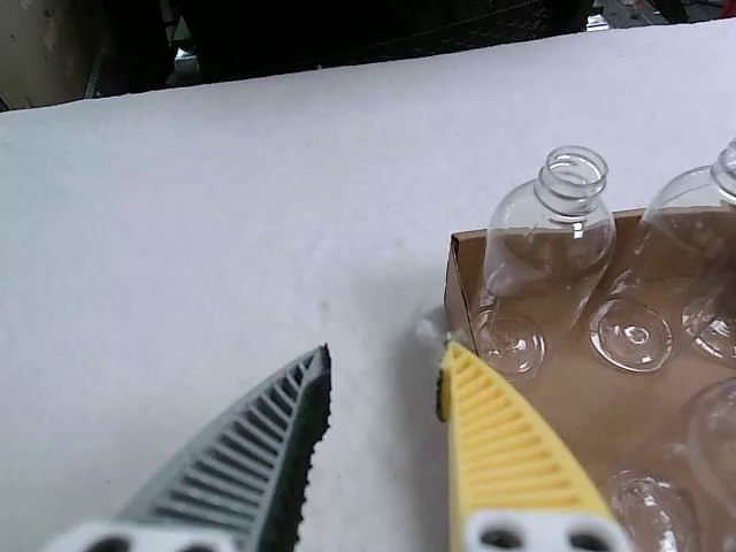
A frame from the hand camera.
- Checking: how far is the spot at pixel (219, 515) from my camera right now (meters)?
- approx. 0.081 meters
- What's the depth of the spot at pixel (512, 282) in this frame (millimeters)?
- approx. 190 millimeters
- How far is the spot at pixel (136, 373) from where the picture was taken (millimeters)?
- approx. 251 millimeters
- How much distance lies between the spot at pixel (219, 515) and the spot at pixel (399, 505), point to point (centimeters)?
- approx. 14.4 centimeters
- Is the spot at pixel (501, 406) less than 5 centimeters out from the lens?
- no
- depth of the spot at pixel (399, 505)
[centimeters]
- approx. 21.0 centimeters
